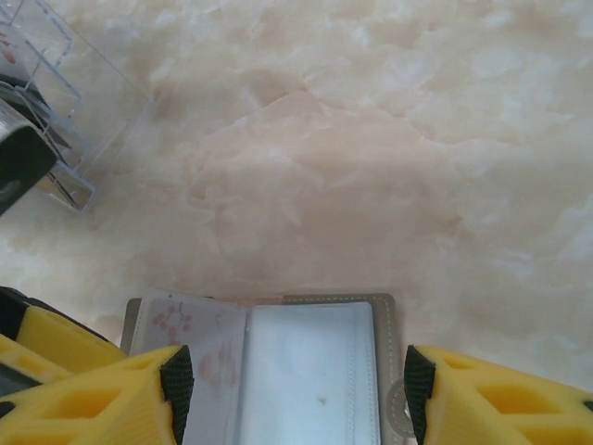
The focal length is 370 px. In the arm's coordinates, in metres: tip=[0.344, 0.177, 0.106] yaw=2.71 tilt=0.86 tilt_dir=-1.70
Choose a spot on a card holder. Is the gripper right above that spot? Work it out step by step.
Card holder: at (307, 371)
Going straight down, the gripper lands at: (358, 363)
Offset right in the image ≈ -0.025 m
Offset up in the image ≈ -0.003 m
Image right, in the arm's axes = (cos(yaw), sin(yaw)) = (cos(2.71), sin(2.71)) = (-0.908, 0.418)
Image up, in the arm's axes = (-sin(yaw), cos(yaw)) = (-0.418, -0.908)
Move = offset right · image right + offset up · image up = -0.025 · (-0.908, 0.418) + (-0.003) · (-0.418, -0.908) = (0.024, -0.008) m
New position = tip + move = (0.344, 0.177) + (0.024, -0.008) = (0.368, 0.169) m
Distance to move = √(0.024² + (-0.008)²) = 0.025 m
Lined up (within 0.02 m)? 0.025 ≥ 0.02, so no
